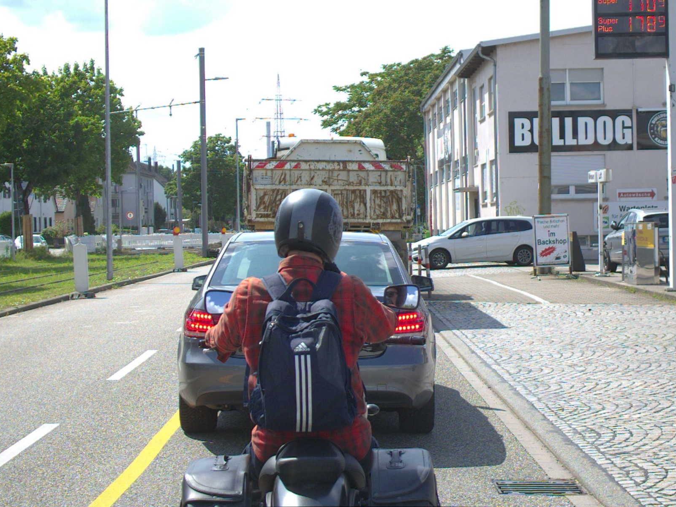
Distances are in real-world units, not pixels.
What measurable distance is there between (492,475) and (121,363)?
7.51 m

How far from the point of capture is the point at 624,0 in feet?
83.2

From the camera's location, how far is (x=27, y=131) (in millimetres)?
71390

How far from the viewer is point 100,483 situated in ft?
28.5

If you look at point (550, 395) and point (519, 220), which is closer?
point (550, 395)

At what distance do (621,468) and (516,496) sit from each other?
100cm

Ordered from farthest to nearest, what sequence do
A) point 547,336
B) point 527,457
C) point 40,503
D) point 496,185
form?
1. point 496,185
2. point 547,336
3. point 527,457
4. point 40,503

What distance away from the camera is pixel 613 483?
8545 mm

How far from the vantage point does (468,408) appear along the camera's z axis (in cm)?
1210

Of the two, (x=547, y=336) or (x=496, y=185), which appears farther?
(x=496, y=185)

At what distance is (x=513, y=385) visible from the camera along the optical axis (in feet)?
44.5

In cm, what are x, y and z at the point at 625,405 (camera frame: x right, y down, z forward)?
(234, 123, 1176)

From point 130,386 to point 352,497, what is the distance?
9.08 meters

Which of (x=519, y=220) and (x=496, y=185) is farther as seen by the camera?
(x=496, y=185)

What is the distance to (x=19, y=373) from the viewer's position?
49.6 feet

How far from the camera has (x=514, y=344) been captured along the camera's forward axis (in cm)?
1761

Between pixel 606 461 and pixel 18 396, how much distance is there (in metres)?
5.98

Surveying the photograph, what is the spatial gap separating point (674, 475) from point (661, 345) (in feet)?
26.8

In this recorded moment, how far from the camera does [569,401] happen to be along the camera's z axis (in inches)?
478

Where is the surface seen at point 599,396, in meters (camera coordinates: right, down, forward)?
(2.24, 1.22, 12.37)

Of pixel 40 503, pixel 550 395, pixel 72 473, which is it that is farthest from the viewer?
pixel 550 395

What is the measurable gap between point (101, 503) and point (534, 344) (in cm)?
1012

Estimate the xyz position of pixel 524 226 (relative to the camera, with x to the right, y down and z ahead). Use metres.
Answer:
(6.03, -0.88, 46.69)
